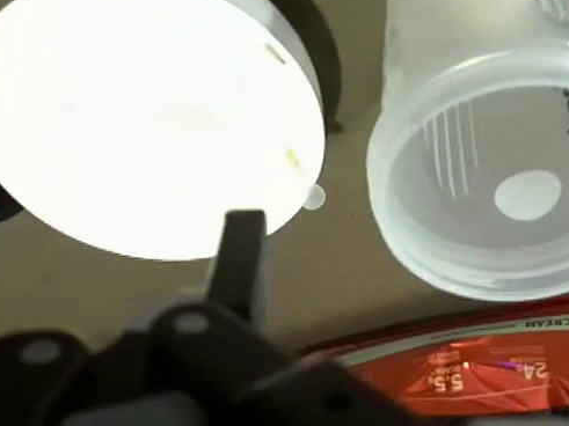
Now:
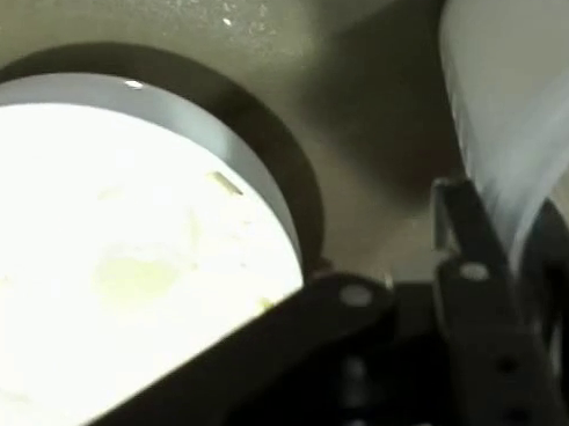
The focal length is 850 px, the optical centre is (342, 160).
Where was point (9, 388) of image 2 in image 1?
[77, 196]
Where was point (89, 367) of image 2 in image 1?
[141, 187]
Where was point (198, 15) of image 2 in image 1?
out of view
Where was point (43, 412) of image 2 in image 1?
[102, 218]
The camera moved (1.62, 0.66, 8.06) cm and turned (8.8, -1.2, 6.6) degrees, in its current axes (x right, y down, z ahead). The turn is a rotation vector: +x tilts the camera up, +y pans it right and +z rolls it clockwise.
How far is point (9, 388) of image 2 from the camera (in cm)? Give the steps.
In image 1: (77, 196)
Lens distortion: small
With the camera's turn undone = (77, 196) rotated by (-8.8, 1.2, -6.6) degrees = (105, 358)
Shift in x = 105 - 9 = 96 px
Pixels from centre = 105 - 342 = -237 px
Depth = (focal length * move right - pixels from centre * move ahead) / shift = (850 * 1.62 - (-237) * 8.06) / 96 = (1377 - (-1910.22)) / 96 = 3287.22 / 96 = 34.2 cm
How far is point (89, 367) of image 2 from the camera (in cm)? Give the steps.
In image 1: (141, 187)
Lens distortion: small
With the camera's turn undone = (141, 187) rotated by (-8.8, 1.2, -6.6) degrees = (168, 341)
Shift in x = 168 - 89 = 79 px
Pixels from centre = 168 - 342 = -174 px
Depth = (focal length * move right - pixels from centre * move ahead) / shift = (850 * 1.62 - (-174) * 8.06) / 79 = (1377 - (-1402.44)) / 79 = 2779.44 / 79 = 35.2 cm
